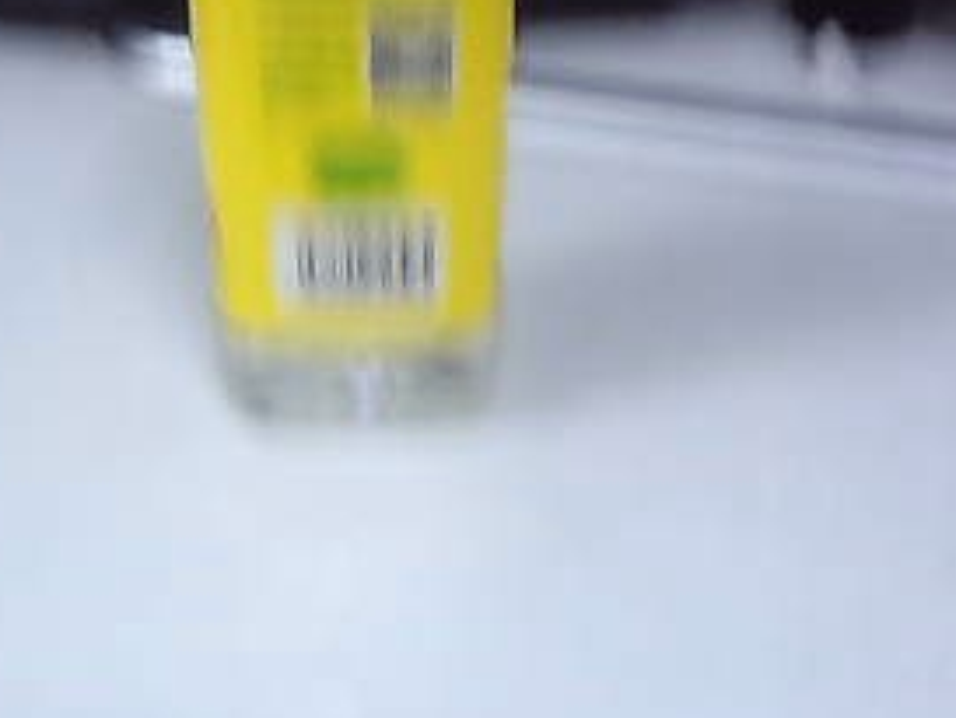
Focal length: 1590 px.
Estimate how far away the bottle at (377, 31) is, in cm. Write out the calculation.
Physical size ~ 5.5 cm
Edges: (194, 31), (513, 31)
Size in pixels = 513 - 194 = 319 px
Distance = focal length * physical size / size in pixels = 1590 * 5.5 / 319 = 27.4 cm
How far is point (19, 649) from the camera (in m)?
0.26
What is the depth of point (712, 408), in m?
0.32
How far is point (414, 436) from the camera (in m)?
0.31
